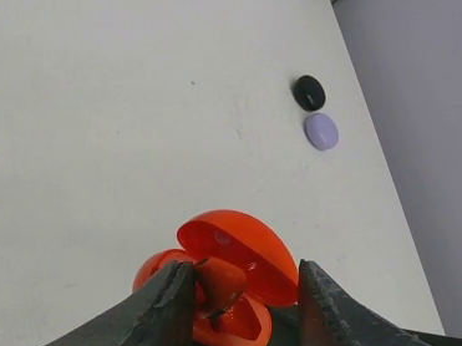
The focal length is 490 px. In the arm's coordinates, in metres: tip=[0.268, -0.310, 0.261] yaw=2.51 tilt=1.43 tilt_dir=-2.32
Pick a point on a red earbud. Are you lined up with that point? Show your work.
Red earbud: at (218, 281)
Going straight down, the gripper lands at: (234, 277)
Offset right in the picture ≈ -0.005 m
Offset up in the picture ≈ -0.002 m
Picture right, in the arm's axes = (cos(yaw), sin(yaw)) = (cos(2.51), sin(2.51)) = (-0.807, 0.590)
Picture up, in the arm's axes = (-sin(yaw), cos(yaw)) = (-0.590, -0.807)
Move = offset right * picture right + offset up * picture up = -0.005 * (-0.807, 0.590) + (-0.002) * (-0.590, -0.807) = (0.005, -0.001) m
Target = tip + move = (0.268, -0.310) + (0.005, -0.001) = (0.273, -0.311) m
Distance to move = sqrt(0.005^2 + (-0.001)^2) = 0.005 m
Lined up (within 0.02 m)? 0.005 < 0.02, so yes
